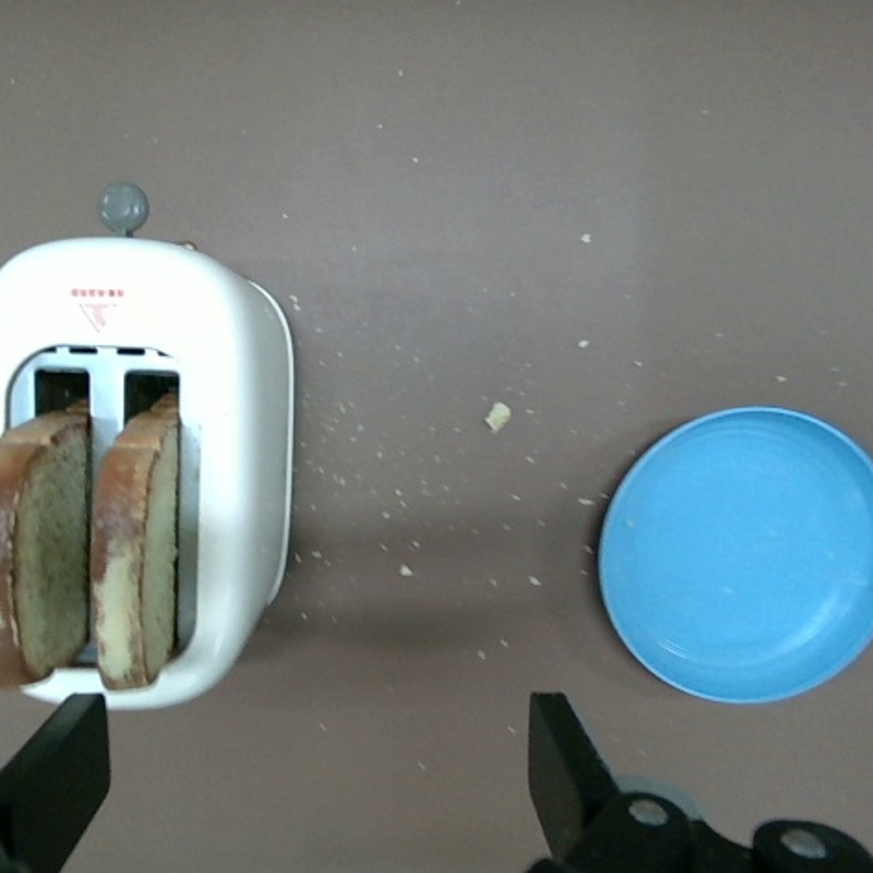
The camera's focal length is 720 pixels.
### Suppose a hand presses on the camera-view right side of the bread slice at (135, 490) and shoves it sideways; will the bread slice at (135, 490) go toward the gripper or away from the gripper?
Away from the gripper.

### Which way should the camera pan to bring the bread slice at (135, 490) to the middle of the frame: left or right?
Left.

### If you guide a person facing the camera toward the blue plate at (752, 549) by clock directions, with 12 straight ahead, is it closer to 3 o'clock or 9 o'clock?
9 o'clock.

